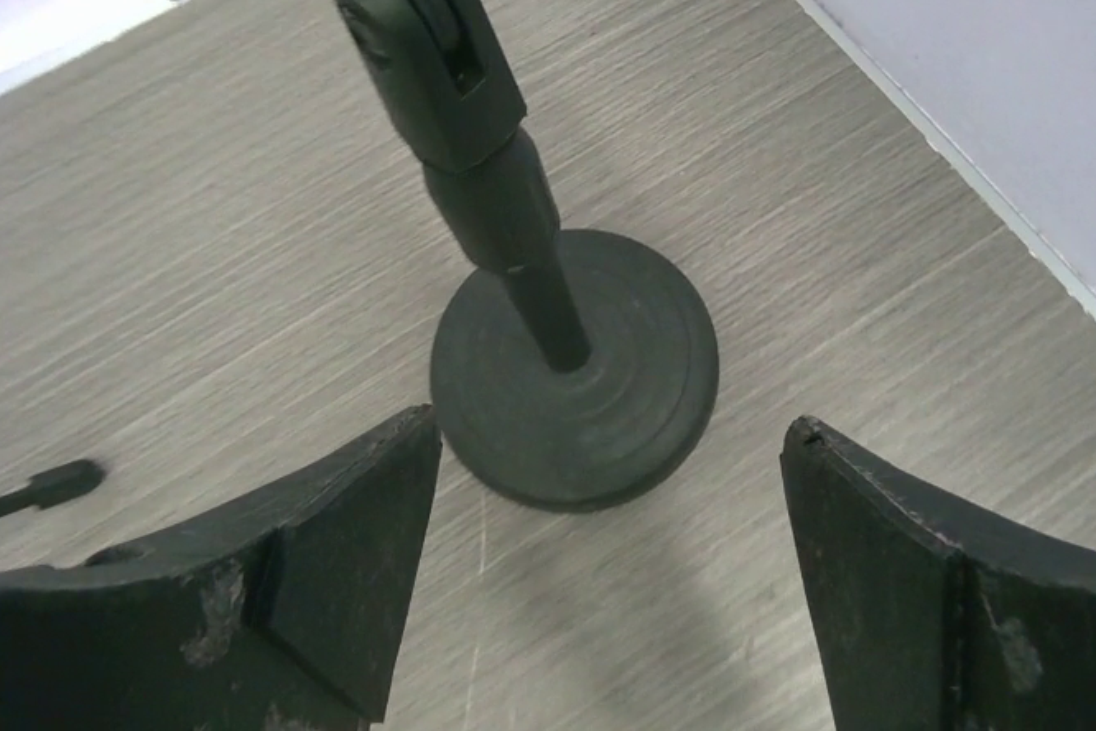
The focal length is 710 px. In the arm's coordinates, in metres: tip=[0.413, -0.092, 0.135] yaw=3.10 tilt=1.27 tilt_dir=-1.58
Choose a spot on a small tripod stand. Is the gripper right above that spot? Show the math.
Small tripod stand: pixel (575, 351)
Going straight down, the gripper lands at: (644, 518)
Gap right in the picture ~ -0.020 m
Gap up in the picture ~ 0.050 m
Picture right, in the arm's axes = (cos(yaw), sin(yaw)) = (cos(3.10), sin(3.10)) = (-0.999, 0.042)
Picture up, in the arm's axes = (-sin(yaw), cos(yaw)) = (-0.042, -0.999)
Move = gap right * picture right + gap up * picture up = -0.020 * (-0.999, 0.042) + 0.050 * (-0.042, -0.999) = (0.018, -0.051) m
New position = tip + move = (0.413, -0.092) + (0.018, -0.051) = (0.431, -0.143) m
Distance to move = sqrt(0.018**2 + (-0.051)**2) = 0.054 m
Lined up (within 0.02 m)? 0.054 >= 0.02, so no
